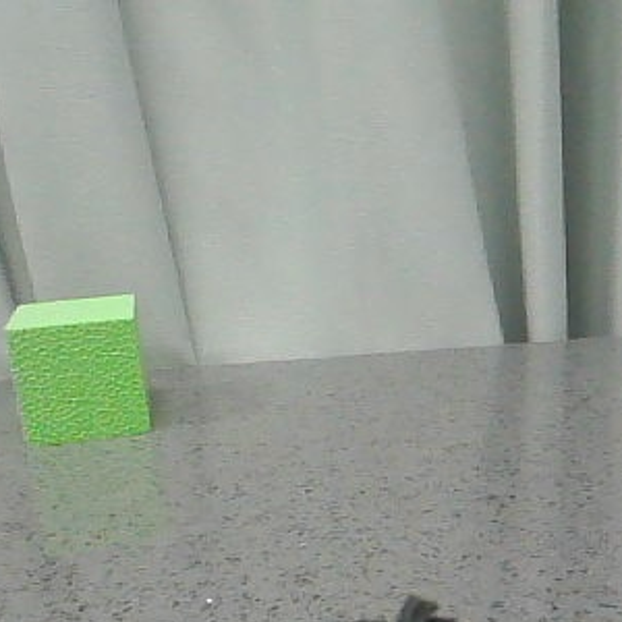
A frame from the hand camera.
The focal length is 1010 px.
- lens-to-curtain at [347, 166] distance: 24.0 in
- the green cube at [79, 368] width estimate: 2.5 in
